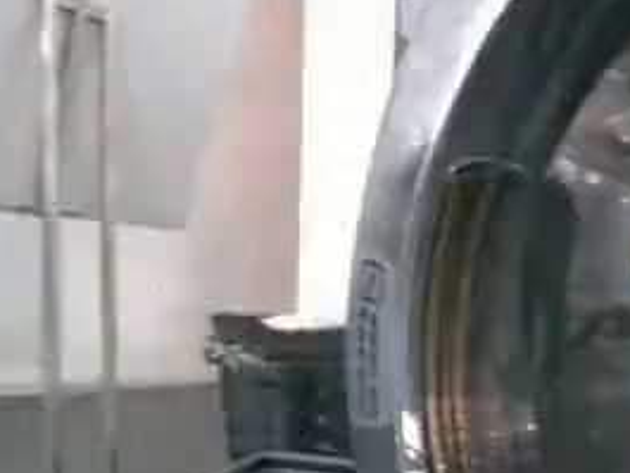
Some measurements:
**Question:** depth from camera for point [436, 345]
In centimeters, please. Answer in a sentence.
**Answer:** The distance from the camera to point [436, 345] comes out to 40.5 centimetres.

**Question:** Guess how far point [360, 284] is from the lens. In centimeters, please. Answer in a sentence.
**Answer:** Point [360, 284] is at a depth of 42.4 centimetres.

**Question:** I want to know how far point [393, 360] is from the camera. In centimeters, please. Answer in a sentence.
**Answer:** In camera coordinates, point [393, 360] has a depth of 40.3 centimetres.

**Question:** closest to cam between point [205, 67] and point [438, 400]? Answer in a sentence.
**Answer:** Of point [205, 67] and point [438, 400], the lower depth value goes to point [438, 400].

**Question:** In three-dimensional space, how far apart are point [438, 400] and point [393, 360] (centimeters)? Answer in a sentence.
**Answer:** The actual distance between point [438, 400] and point [393, 360] is close to 3.3 centimetres.

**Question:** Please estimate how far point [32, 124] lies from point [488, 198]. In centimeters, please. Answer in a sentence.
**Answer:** The Euclidean distance from point [32, 124] to point [488, 198] measures 135.0 centimetres.

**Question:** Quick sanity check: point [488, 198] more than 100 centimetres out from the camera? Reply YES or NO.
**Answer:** NO

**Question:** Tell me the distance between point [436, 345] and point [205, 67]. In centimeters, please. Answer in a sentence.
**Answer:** The real-world distance between point [436, 345] and point [205, 67] is approximately 157.5 centimetres.

